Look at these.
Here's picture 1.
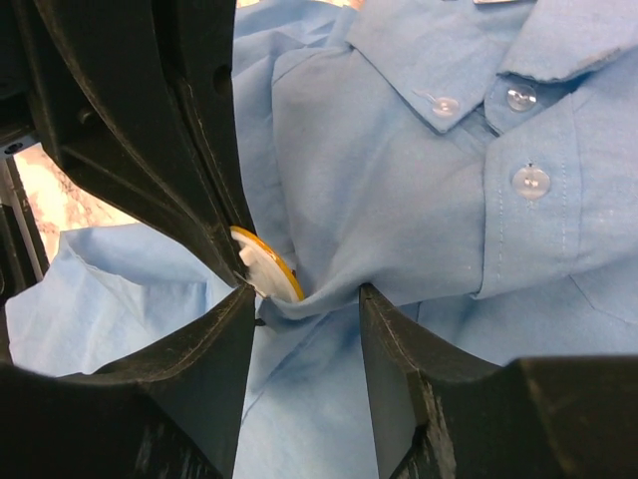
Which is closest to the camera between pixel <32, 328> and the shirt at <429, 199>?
Looks like the shirt at <429, 199>.

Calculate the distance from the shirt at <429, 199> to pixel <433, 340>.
74 mm or so.

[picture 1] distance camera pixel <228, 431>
The depth is 105 mm.

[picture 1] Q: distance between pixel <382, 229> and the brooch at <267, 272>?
Estimated: 47 mm.

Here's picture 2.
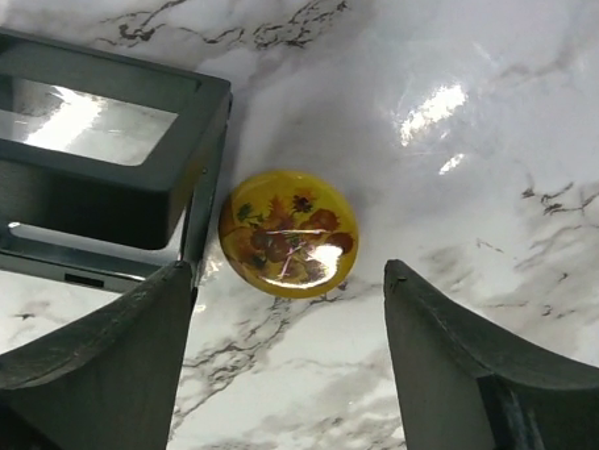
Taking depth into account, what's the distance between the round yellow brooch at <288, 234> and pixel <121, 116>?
Somewhere around 60 mm.

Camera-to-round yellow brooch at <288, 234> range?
It's 157 mm away.

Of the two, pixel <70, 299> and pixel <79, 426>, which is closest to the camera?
Pixel <79, 426> is closer.

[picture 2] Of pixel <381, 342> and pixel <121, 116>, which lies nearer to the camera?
Pretty sure it's pixel <121, 116>.

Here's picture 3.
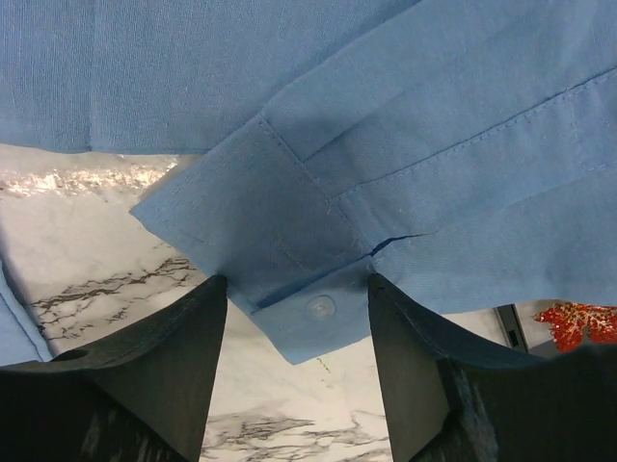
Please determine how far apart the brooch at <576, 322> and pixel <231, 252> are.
Straight line: 153 mm.

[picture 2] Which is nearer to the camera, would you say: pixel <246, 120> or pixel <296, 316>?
Should be pixel <246, 120>.

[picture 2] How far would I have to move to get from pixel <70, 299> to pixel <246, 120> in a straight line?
Around 88 mm, point to point.

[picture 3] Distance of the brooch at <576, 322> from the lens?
It's about 166 mm away.

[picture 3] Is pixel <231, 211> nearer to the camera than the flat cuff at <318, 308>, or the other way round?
Closer: pixel <231, 211>

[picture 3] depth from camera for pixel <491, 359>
Depth: 65 mm.

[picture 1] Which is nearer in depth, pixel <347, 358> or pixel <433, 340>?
Pixel <433, 340>, it seems.

